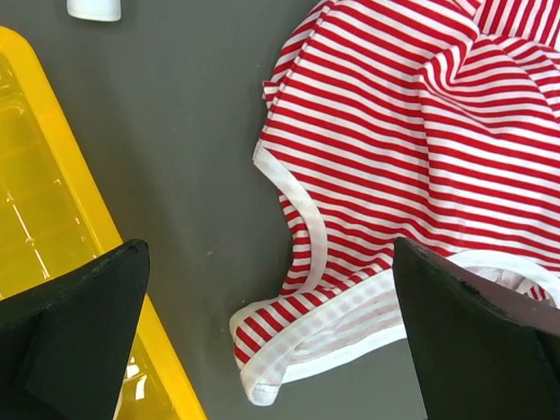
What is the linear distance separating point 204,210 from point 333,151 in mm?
93

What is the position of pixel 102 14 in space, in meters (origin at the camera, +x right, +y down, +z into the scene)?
(-0.103, -0.114, 0.236)

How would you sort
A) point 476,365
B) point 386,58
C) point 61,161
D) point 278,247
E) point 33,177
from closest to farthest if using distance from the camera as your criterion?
point 476,365 → point 61,161 → point 33,177 → point 386,58 → point 278,247

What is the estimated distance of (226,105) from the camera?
11.12 inches

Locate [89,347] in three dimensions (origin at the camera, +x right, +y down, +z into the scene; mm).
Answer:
(-46, 33, 102)

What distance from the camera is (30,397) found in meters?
0.077

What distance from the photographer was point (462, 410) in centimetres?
9.7

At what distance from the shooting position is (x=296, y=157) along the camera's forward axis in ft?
0.897

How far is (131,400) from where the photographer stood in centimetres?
25.6

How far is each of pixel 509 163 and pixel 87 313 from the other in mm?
262

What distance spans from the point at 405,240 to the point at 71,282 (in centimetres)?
10.1

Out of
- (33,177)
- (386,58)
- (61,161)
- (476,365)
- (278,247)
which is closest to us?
(476,365)

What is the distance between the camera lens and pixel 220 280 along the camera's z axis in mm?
280

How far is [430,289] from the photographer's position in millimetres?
115

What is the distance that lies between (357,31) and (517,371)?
0.782 ft

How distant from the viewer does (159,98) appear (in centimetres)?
26.8

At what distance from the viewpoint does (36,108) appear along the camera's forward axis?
0.190 m

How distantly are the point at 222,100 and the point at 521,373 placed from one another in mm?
245

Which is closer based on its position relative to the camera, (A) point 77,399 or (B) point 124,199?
(A) point 77,399

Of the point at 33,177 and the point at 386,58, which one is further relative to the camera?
the point at 386,58

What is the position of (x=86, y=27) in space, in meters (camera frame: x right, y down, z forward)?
(-0.121, -0.114, 0.253)

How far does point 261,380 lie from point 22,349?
7.77 inches

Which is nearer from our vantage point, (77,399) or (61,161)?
(77,399)
